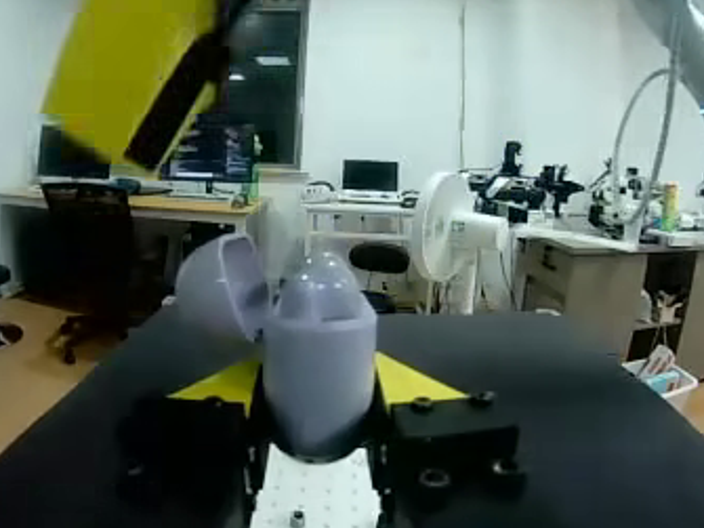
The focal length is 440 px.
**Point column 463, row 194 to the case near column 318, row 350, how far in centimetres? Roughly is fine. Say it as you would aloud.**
One hundred thirty-three centimetres

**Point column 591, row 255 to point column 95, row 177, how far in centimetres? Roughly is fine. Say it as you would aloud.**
Two hundred sixty-seven centimetres

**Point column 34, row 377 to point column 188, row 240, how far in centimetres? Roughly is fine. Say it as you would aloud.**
One hundred twelve centimetres

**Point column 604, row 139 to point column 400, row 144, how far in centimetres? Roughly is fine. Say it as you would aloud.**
One hundred fifty-two centimetres

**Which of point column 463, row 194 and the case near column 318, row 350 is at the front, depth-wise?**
The case near column 318, row 350

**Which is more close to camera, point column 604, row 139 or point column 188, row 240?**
Point column 188, row 240

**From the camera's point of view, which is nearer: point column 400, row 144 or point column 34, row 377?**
Point column 34, row 377

